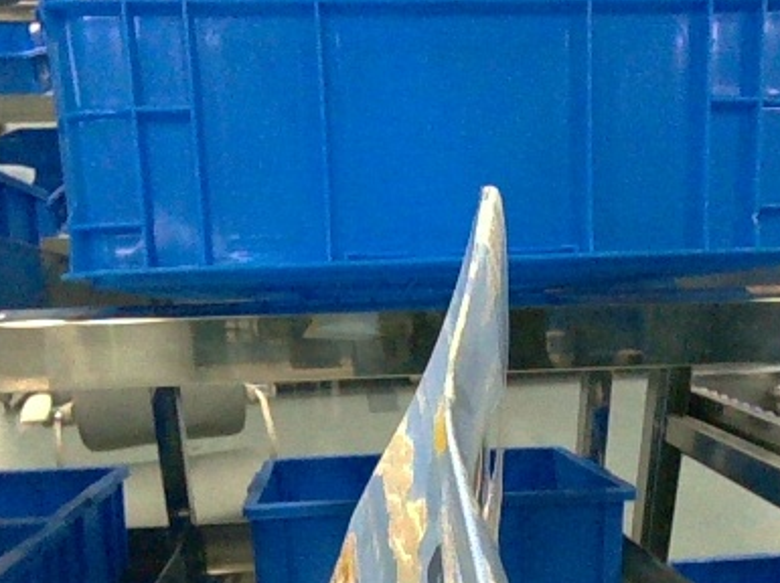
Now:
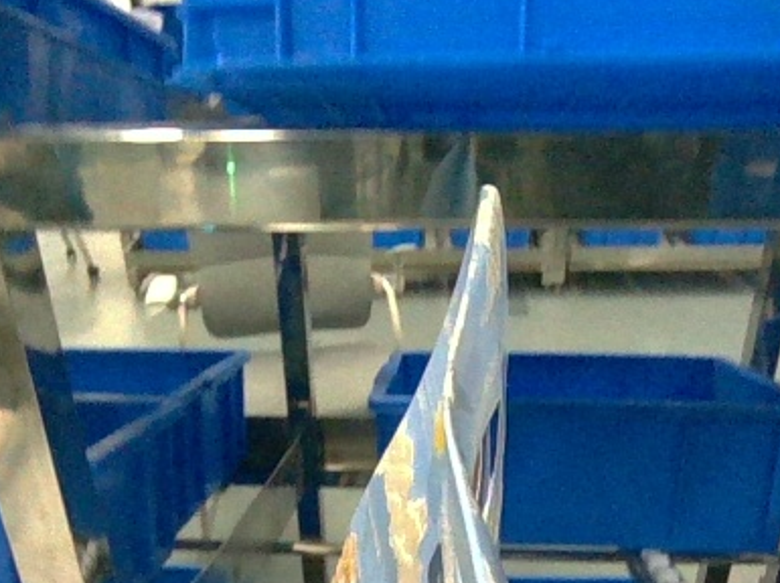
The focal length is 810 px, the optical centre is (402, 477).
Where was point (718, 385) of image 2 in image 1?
[557, 473]
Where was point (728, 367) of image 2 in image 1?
[564, 456]
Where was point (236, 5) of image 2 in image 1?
[110, 227]
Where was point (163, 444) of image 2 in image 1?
[47, 562]
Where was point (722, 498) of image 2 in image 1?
[563, 574]
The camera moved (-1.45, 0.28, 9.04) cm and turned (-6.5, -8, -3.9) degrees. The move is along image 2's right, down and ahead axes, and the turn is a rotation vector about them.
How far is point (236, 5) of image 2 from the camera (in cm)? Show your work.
Same point in image 1: (110, 227)
Lens distortion: small
Without the rotation = (110, 227) rotated by (6.5, 8, 3.9) degrees = (243, 118)
Disparity in y = 118 - 5 = 113 px
Pixels from centre = 118 - 477 = -359 px
Depth = (focal length · move down - pixels from centre · move ahead) / disparity = (810 · 0.28 - (-359) · 9.04) / 113 = (226.8 - (-3245.36)) / 113 = 3472.16 / 113 = 30.7 cm
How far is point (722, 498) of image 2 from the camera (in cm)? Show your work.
Same point in image 1: (563, 574)
Lens distortion: small
Without the rotation = (563, 574) rotated by (6.5, 8, 3.9) degrees = (679, 498)
Disparity in x = 679 - 722 = -43 px
Pixels from centre = 679 - 402 = 277 px
Depth = (focal length · move right - pixels from centre · move ahead) / disparity = (810 · (-1.45) - 277 · 9.04) / (-43) = (-1174.5 - 2504.08) / (-43) = -3678.58 / (-43) = 85.5 cm
